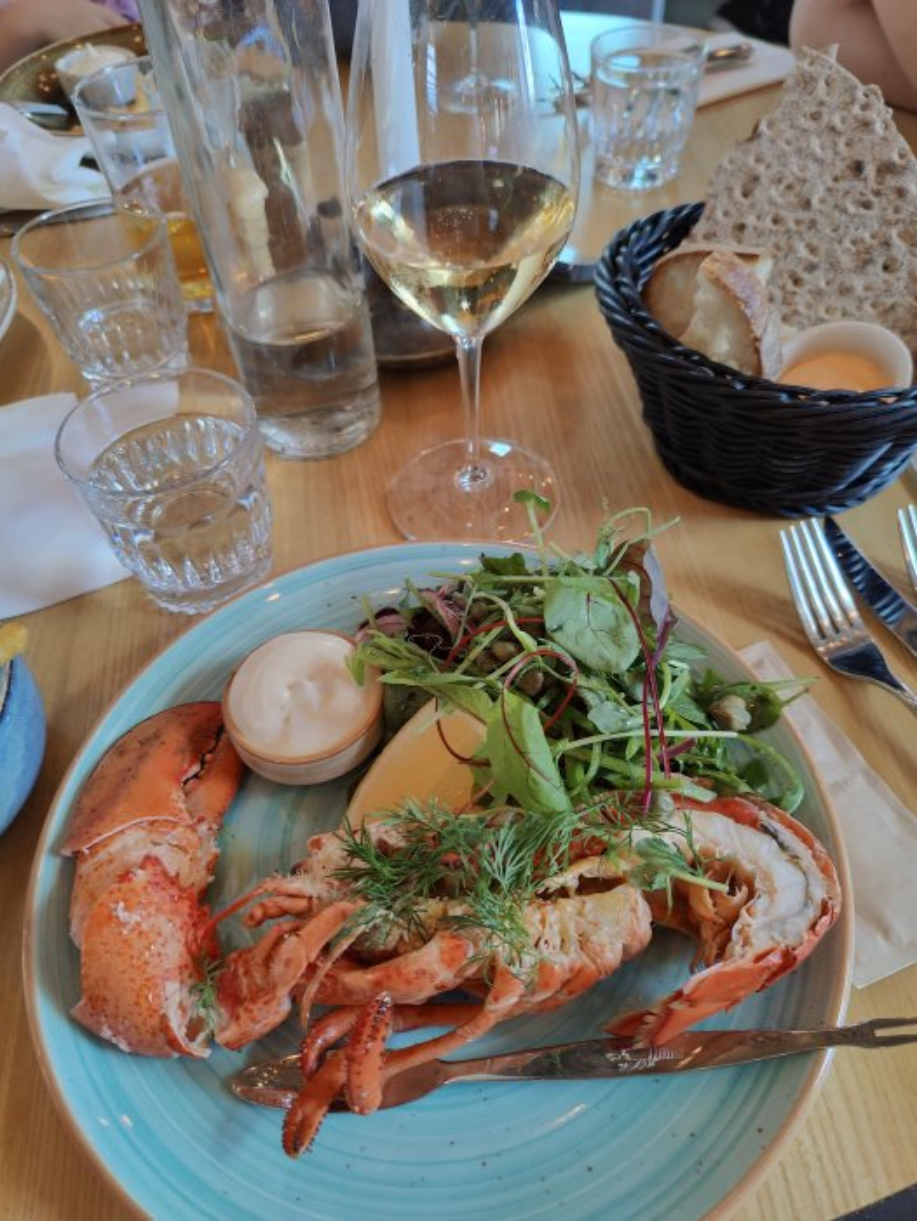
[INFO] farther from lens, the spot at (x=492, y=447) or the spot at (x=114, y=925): The spot at (x=492, y=447).
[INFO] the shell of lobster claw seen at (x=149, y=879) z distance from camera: 14.5 inches.
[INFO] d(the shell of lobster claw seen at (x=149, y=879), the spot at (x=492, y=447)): 10.0 inches.
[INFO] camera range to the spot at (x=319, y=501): 20.3 inches.
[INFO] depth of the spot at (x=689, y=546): 19.1 inches.
